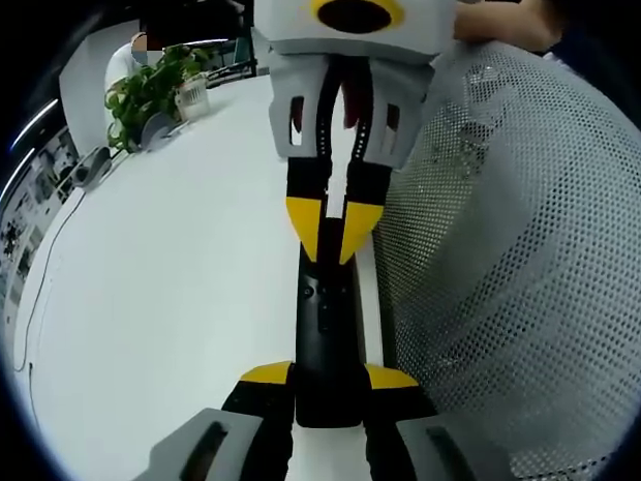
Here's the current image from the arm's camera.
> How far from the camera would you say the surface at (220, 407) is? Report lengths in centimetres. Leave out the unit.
10.1
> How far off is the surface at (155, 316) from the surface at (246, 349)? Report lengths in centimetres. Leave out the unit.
9.6
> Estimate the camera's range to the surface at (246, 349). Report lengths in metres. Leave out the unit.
0.129
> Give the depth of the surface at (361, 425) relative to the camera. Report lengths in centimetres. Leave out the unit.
9.4
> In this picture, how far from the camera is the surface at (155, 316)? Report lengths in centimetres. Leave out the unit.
14.2
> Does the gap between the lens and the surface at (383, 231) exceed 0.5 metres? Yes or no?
no
